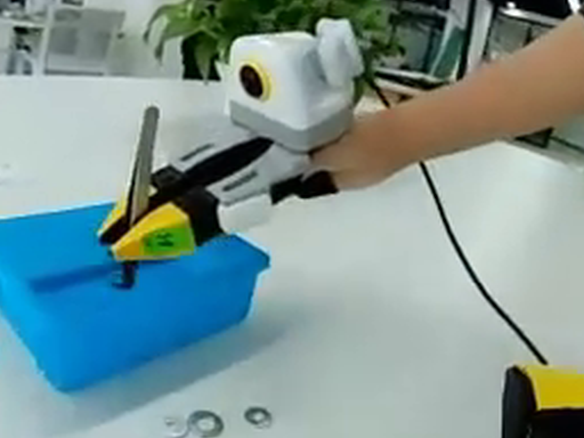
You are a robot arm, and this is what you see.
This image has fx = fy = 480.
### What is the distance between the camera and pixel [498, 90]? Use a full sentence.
The estimated depth of pixel [498, 90] from the camera is 30.9 cm.

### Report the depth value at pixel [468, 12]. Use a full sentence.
Along the camera's viewing axis, pixel [468, 12] is 189.3 cm out.

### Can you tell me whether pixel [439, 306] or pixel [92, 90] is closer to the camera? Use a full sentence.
Between pixel [439, 306] and pixel [92, 90], the one that comes first in depth is pixel [439, 306].

